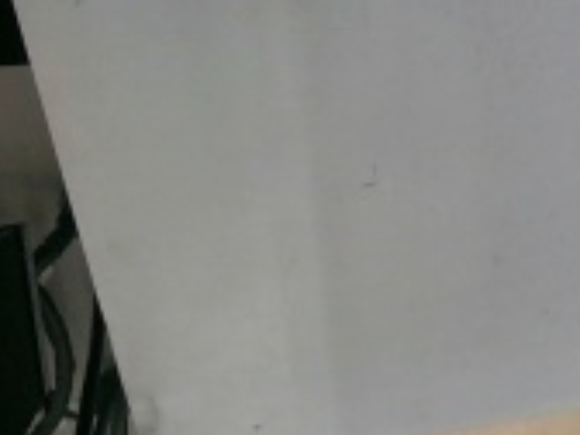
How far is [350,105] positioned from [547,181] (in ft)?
0.24

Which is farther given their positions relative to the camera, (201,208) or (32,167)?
(32,167)

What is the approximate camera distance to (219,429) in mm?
285

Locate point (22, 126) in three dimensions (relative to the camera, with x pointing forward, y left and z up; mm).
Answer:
(931, 329, 113)

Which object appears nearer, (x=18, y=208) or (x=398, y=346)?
(x=398, y=346)

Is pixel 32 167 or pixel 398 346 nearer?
pixel 398 346

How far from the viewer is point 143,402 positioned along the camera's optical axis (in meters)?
0.28

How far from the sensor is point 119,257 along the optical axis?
0.860 ft

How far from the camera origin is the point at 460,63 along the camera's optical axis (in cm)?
24.1

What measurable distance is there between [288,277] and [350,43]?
0.08 m

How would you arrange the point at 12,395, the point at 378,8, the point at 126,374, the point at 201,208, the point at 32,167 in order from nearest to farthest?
the point at 12,395 < the point at 378,8 < the point at 201,208 < the point at 126,374 < the point at 32,167

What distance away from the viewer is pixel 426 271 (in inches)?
10.42

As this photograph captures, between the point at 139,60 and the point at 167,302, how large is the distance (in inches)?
3.34

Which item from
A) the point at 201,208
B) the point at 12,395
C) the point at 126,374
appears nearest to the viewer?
the point at 12,395

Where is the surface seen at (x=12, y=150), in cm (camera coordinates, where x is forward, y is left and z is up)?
(94.1, 34.5, 8.4)

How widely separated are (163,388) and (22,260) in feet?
0.63

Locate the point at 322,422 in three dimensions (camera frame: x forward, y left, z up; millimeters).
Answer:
(285, -12, -77)

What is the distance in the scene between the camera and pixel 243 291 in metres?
0.27

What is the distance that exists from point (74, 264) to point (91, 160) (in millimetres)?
779

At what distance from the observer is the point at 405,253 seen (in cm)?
26.2

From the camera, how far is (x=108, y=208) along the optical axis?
0.26 metres

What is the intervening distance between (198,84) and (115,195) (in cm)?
4.7

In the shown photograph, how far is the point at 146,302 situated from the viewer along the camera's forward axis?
268 millimetres
